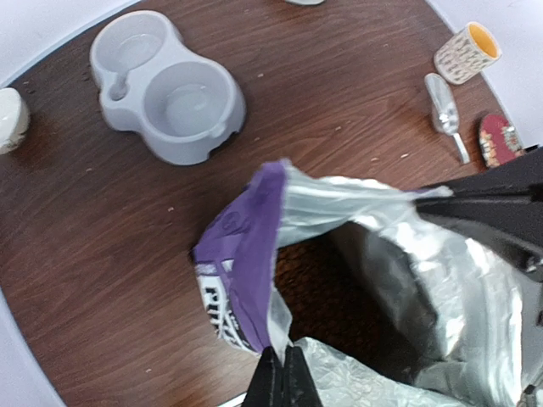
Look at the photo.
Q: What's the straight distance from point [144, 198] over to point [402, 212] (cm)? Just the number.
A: 35.5
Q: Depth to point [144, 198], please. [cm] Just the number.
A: 37.9
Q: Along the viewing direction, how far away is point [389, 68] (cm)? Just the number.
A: 46.4
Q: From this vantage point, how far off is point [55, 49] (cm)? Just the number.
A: 37.7
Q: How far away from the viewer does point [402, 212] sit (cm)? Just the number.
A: 13.2
